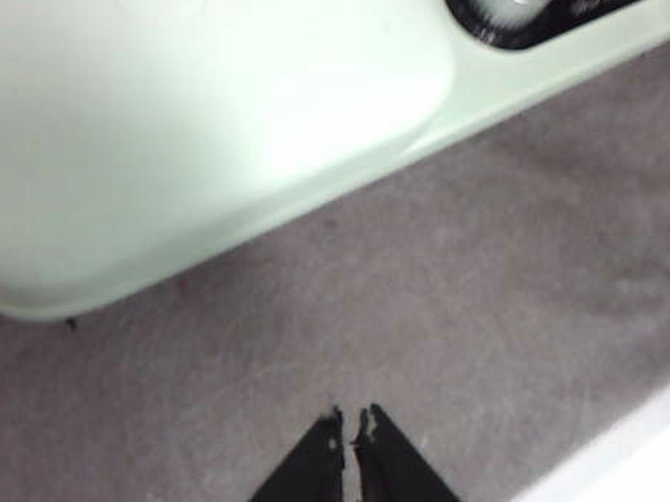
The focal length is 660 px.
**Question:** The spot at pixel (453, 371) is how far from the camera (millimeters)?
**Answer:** About 286 millimeters

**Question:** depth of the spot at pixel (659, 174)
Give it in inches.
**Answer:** About 13.4 inches

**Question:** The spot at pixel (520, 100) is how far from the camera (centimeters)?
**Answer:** About 26.0 centimeters

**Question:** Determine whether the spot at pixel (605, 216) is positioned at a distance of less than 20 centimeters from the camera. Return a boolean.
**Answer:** False

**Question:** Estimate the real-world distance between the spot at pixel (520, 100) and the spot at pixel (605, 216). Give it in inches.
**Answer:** About 3.9 inches

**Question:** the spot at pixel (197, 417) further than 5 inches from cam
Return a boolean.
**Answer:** True

